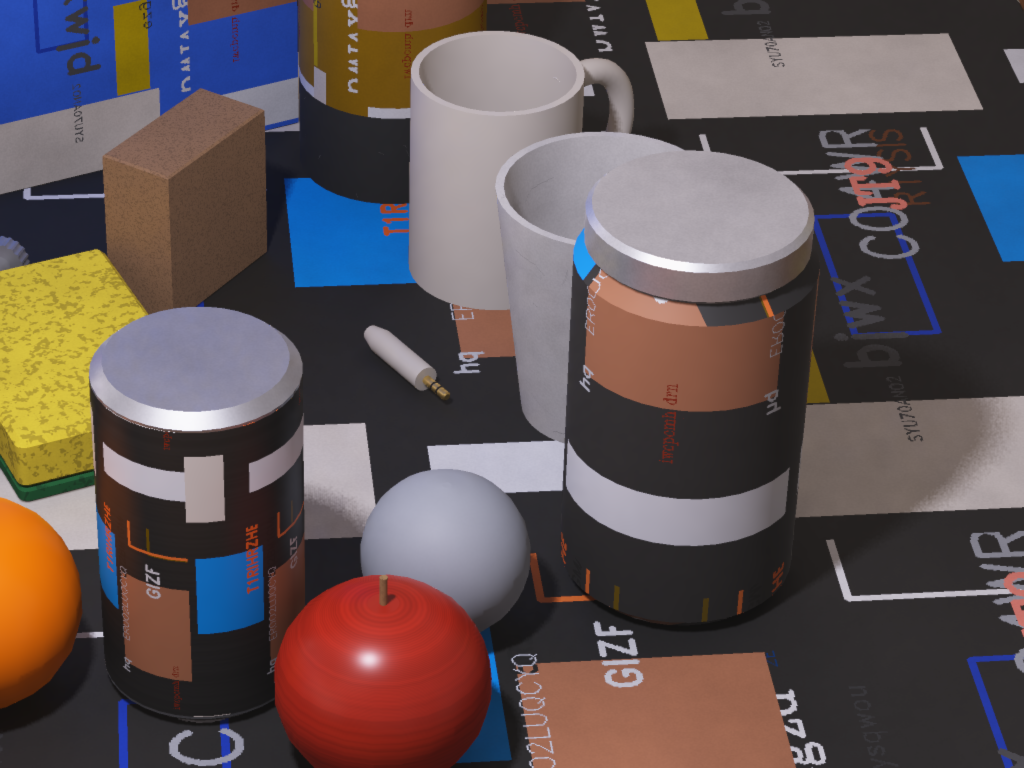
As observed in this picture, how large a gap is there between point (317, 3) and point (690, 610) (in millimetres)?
327

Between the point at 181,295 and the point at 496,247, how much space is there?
4.79 inches

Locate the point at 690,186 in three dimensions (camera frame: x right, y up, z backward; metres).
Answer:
(0.058, 0.064, -1.042)

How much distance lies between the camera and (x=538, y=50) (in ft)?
4.08

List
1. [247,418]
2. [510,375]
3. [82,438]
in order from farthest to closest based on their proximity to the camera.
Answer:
[510,375] → [82,438] → [247,418]

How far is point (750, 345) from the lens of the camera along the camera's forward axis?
40.10 inches

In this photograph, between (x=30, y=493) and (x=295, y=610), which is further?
(x=30, y=493)

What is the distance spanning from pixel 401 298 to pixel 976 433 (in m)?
0.23

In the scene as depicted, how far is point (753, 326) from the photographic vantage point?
1015mm

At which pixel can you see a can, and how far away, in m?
[198,507], 0.986 m

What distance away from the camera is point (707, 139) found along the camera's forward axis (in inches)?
53.37

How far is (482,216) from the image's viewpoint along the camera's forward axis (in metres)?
1.22

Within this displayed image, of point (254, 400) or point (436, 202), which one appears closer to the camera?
point (254, 400)

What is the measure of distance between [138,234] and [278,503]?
0.24 m

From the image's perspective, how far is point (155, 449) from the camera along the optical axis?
3.199 ft

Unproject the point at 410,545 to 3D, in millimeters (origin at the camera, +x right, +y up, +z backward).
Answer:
(-33, -52, -1043)

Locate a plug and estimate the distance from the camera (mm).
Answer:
[403, 360], 1198 mm

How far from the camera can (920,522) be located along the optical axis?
1.14m

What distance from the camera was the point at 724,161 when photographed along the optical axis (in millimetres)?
1055
